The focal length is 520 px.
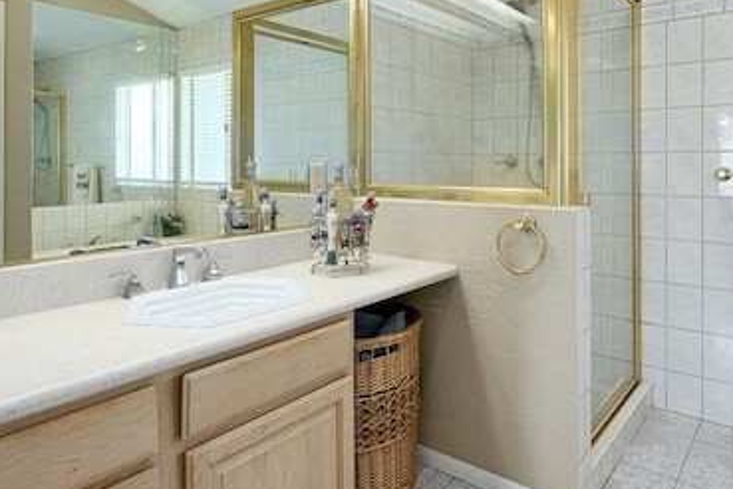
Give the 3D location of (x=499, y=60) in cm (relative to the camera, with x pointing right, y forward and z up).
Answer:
(52, 189, 72)

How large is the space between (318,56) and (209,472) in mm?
1552

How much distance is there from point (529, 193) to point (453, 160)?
399 mm

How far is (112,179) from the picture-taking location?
5.10ft

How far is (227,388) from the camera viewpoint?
3.96 ft

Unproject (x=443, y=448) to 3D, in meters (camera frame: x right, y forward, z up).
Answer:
(0.31, 2.04, -0.75)

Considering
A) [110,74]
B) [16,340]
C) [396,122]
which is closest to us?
[16,340]

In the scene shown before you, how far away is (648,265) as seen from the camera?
7.51ft

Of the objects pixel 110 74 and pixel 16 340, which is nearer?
pixel 16 340

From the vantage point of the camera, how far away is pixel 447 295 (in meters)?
1.92

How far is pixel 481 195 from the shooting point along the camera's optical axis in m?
1.82

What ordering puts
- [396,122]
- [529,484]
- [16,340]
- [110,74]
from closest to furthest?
[16,340] → [110,74] → [529,484] → [396,122]

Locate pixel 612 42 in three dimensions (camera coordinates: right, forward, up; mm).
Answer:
(1040, 1963, 849)

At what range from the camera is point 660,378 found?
233 cm

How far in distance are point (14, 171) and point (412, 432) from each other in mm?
1387

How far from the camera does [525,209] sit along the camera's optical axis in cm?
166

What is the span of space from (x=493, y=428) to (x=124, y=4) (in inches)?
70.1

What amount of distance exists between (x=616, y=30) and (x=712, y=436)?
69.3 inches

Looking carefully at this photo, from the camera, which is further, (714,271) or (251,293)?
(714,271)

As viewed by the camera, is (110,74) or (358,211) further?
(358,211)

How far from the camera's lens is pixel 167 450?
115 cm

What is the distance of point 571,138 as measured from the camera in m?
1.59

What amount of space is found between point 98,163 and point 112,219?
0.53ft
